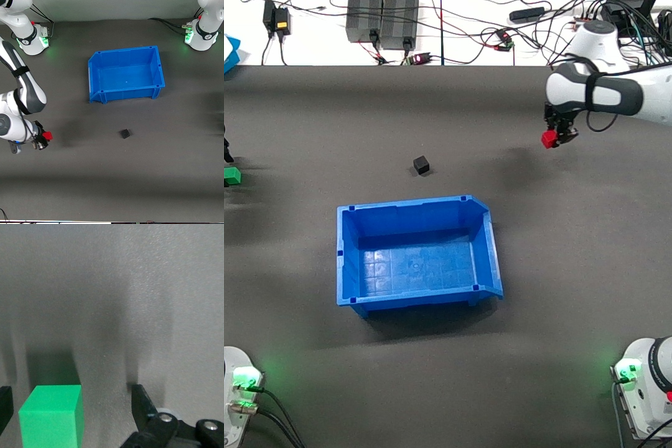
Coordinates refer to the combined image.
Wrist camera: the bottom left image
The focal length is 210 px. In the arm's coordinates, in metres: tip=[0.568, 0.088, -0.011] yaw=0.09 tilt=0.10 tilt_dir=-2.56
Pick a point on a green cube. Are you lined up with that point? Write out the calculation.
Green cube: pixel (51, 415)
Where the gripper would land: (72, 399)
Error right in the picture ~ -0.007 m
Error up in the picture ~ 0.012 m (measured in the arm's xy plane; from this camera angle, the point appears below the landing spot)
Picture right, in the arm's axes = (cos(yaw), sin(yaw)) = (cos(0.09), sin(0.09)) = (0.996, 0.090)
Picture up, in the arm's axes = (-sin(yaw), cos(yaw)) = (-0.090, 0.996)
Move = error right * picture right + error up * picture up = -0.007 * (0.996, 0.090) + 0.012 * (-0.090, 0.996) = (-0.008, 0.011) m
Goal = tip + move = (0.568, 0.088) + (-0.008, 0.011) = (0.560, 0.099) m
Distance to move = sqrt((-0.008)**2 + 0.011**2) = 0.014 m
Lined up (within 0.02 m)? 0.014 < 0.02, so yes
